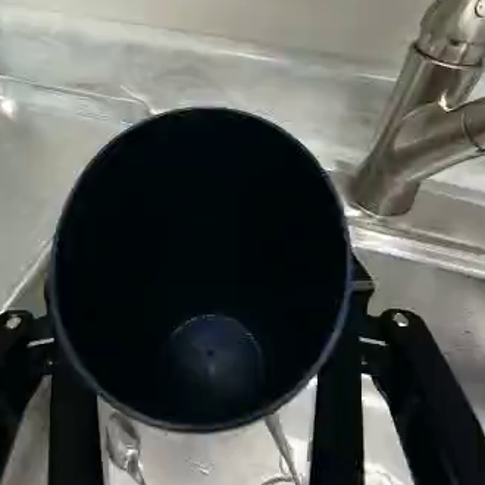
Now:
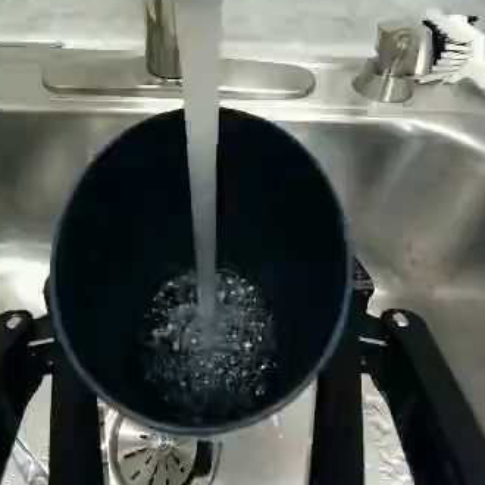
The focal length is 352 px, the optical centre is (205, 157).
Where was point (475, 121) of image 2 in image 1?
out of view
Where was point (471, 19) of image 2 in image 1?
out of view
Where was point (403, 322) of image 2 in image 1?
on the gripper
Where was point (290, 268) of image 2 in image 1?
moved
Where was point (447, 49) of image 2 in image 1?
out of view
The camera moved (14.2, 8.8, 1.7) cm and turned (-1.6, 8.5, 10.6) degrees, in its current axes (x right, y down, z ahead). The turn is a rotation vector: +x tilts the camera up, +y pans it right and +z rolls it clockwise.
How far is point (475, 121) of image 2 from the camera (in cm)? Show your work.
Match in image 1: out of view, so can't triangulate
Depth by eye ≈ 29.8 cm
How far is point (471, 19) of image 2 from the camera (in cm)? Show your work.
Match in image 1: out of view, so can't triangulate
Depth by eye ≈ 33.3 cm
